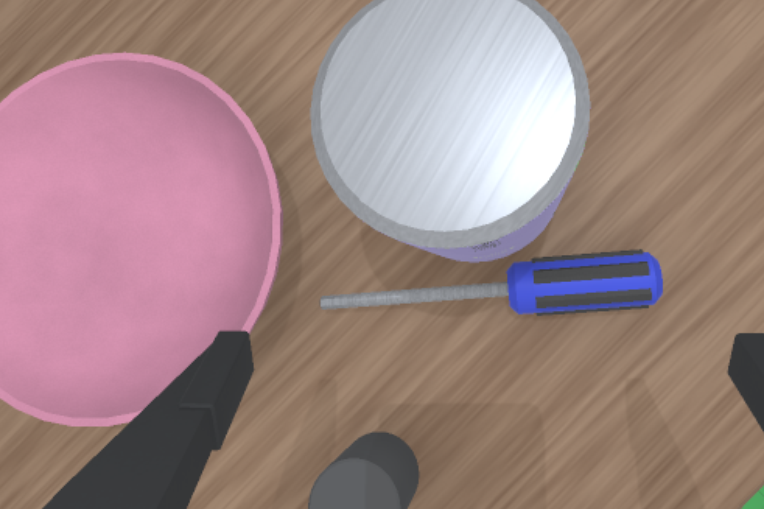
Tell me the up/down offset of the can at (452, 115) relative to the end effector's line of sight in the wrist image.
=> 44 millimeters up in the wrist view.
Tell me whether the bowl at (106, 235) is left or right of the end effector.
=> The answer is left.
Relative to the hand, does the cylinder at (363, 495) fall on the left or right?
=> Pretty sure it's left.
